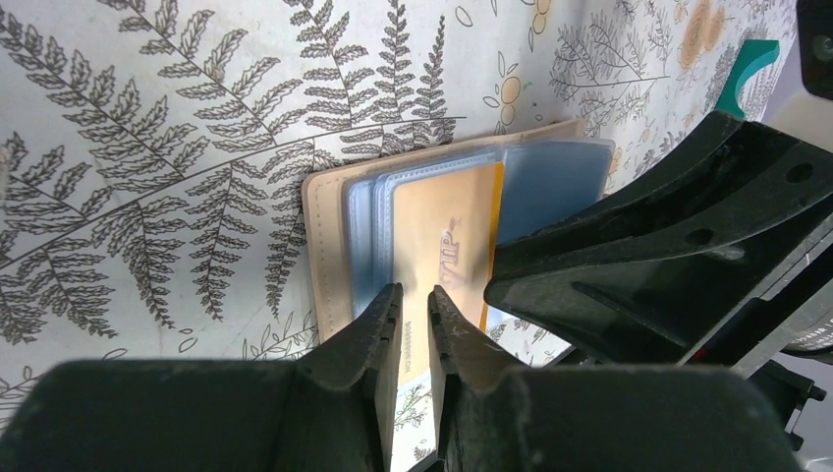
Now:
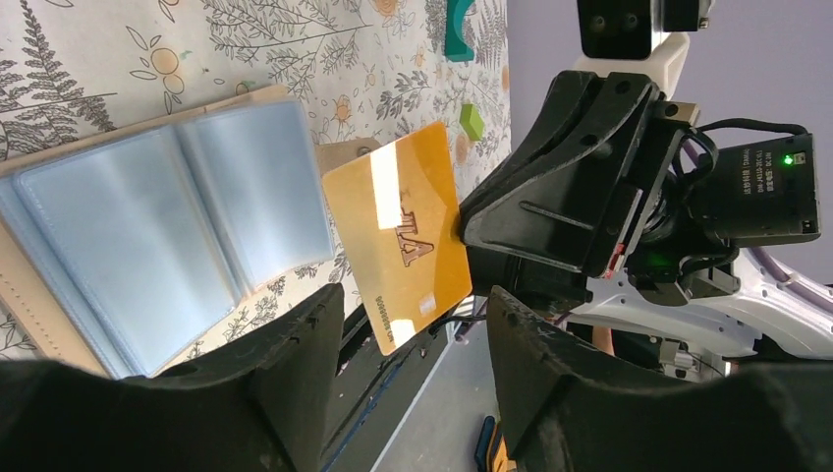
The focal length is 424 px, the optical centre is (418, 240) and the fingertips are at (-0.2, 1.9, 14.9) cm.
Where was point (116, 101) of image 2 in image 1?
[463, 125]
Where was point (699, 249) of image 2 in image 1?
out of view
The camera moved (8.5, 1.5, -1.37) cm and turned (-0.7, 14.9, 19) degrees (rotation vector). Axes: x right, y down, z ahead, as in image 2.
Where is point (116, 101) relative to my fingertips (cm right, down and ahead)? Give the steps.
Same point in image 1: (463, 125)
Lens distortion: small
Corrected for the turn = (463, 125) rotated by (0.7, -14.9, -19) degrees = (312, 127)
Disparity in x = 312 - 116 = 196 px
Pixels from centre = 312 - 418 = -106 px
Depth = (focal length · move right - pixels from centre · move ahead) / disparity = (424 · 8.5 - (-106) · (-1.37)) / 196 = (3604 - 145.22) / 196 = 3458.78 / 196 = 17.6 cm
Right of the camera ≈ -12.7 cm
Down from the camera ≈ -5.9 cm
Offset = (right, down, depth) - fingertips = (-12.7, -5.9, 17.6) - (-0.2, 1.9, 14.9) = (-12.5, -7.8, 2.7) cm
Between the fingers? no
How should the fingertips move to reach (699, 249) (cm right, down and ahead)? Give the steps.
Same point in image 1: out of view, so can't triangulate
Depth ≈ 29.3 cm
Right of the camera ≈ 19.7 cm
Down from the camera ≈ 0.6 cm
Offset = (right, down, depth) - fingertips = (19.7, 0.6, 29.3) - (-0.2, 1.9, 14.9) = (19.9, -1.3, 14.4) cm
Between the fingers? no
